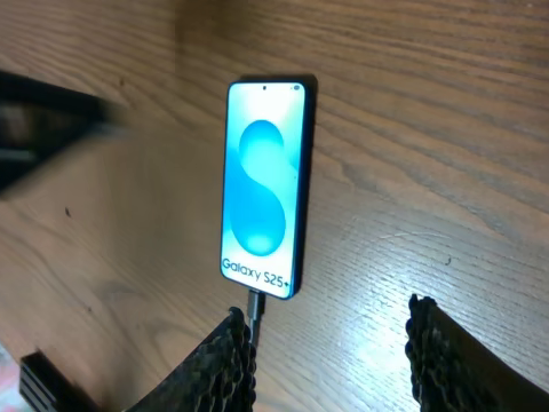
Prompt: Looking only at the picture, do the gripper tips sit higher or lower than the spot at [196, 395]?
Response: higher

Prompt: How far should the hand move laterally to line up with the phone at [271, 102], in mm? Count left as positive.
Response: 34

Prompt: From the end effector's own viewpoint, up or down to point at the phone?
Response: up

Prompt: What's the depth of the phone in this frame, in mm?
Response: 263

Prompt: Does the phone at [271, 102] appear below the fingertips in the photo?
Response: no

